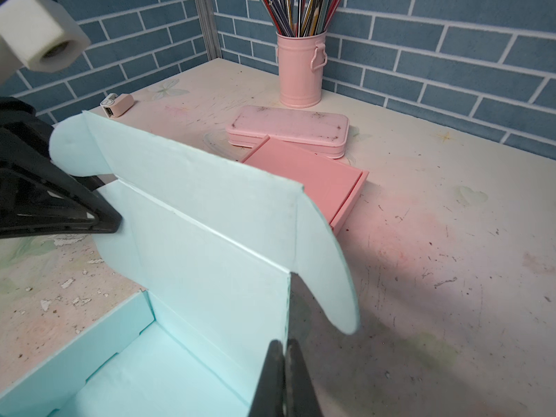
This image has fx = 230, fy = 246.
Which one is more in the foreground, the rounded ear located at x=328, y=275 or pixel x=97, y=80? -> rounded ear located at x=328, y=275
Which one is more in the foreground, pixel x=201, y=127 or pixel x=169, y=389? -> pixel x=169, y=389
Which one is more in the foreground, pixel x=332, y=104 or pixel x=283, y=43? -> pixel x=283, y=43
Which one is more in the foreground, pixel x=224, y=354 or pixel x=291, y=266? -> pixel x=291, y=266
